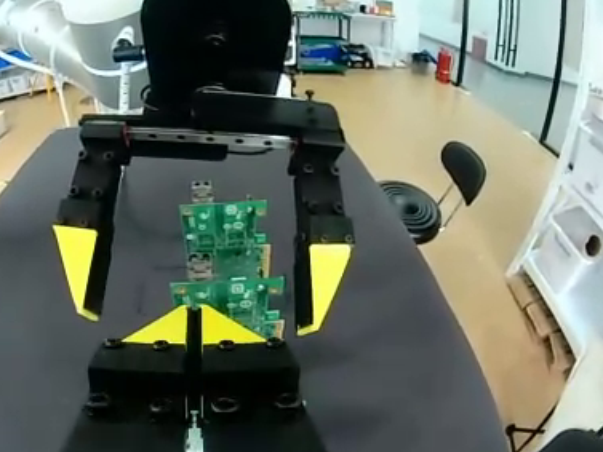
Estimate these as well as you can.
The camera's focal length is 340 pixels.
**Question:** The surface at <211, 98> is how far from the surface at <290, 190> in inches? Roughly is fine. Write numbers in words.
**Answer:** fifteen inches

**Question:** What's the depth to the surface at <335, 82> in inches? Roughly is fine. Write numbers in words.
**Answer:** one hundred thirty inches

**Question:** What's the front-to-back distance from the surface at <213, 0> to the surface at <474, 340>, relative to the camera in inches? Roughly is fine. Write numbers in words.
**Answer:** forty-one inches

**Question:** Kindly provide the distance between the surface at <335, 82> and the surface at <128, 210>. Give it in inches. Roughly is fine. Write numbers in words.
**Answer:** one hundred twenty-eight inches

**Question:** the depth at the surface at <290, 190> in inches? Roughly is fine. Write numbers in words.
**Answer:** twenty inches

**Question:** what depth is the surface at <408, 181> at
Give it in inches. Roughly is fine. Write numbers in words.
**Answer:** seventy-six inches

**Question:** How much further away from here is the surface at <128, 210> than the surface at <211, 98> in inches? Roughly is fine. Write numbers in words.
**Answer:** twelve inches

